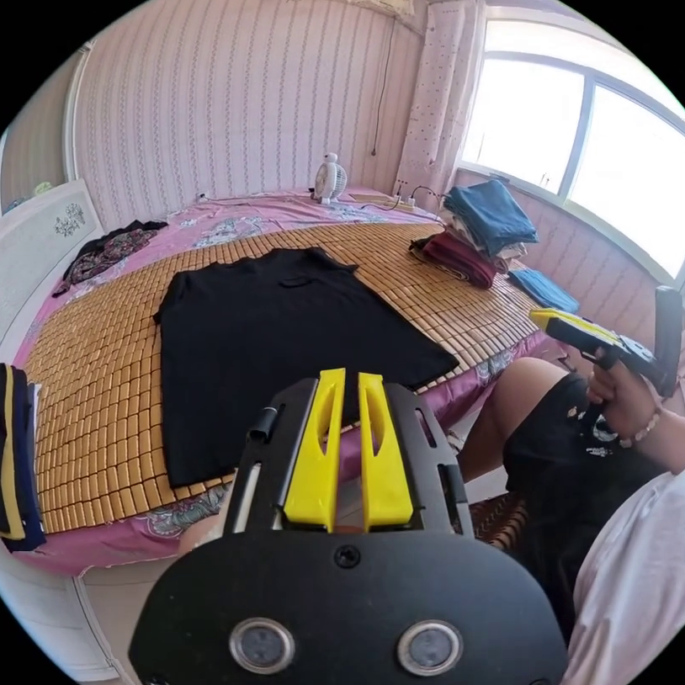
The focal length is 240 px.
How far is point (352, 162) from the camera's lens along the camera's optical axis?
2.07 metres

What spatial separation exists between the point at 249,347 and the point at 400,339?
31.6 cm

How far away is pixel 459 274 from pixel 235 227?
41.65 inches

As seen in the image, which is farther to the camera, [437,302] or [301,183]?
[301,183]

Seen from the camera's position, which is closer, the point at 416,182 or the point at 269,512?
the point at 269,512

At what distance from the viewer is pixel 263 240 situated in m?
0.92

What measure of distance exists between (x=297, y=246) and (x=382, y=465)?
3.023ft

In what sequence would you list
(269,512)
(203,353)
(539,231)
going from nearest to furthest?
1. (269,512)
2. (203,353)
3. (539,231)

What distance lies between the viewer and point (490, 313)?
64.4cm

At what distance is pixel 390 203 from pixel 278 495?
1861 mm

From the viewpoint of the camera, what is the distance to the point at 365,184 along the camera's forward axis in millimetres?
2288

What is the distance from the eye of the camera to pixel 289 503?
58 millimetres

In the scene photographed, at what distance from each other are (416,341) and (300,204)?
52.97 inches

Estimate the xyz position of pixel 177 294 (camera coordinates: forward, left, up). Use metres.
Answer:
(0.561, 0.450, 0.141)

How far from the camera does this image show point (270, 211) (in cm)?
128.8

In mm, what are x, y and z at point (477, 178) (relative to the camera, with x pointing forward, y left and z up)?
(1624, -1152, 1491)

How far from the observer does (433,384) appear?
1.418ft

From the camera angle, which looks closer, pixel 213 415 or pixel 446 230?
pixel 213 415

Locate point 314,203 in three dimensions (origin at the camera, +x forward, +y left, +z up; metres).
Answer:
(1.456, 0.196, 0.937)

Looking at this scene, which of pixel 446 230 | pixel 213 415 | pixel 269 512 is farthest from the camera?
pixel 446 230

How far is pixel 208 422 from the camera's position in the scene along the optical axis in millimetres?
336

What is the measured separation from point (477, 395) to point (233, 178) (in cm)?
236.3

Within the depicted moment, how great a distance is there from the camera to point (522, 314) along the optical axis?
2.200 feet
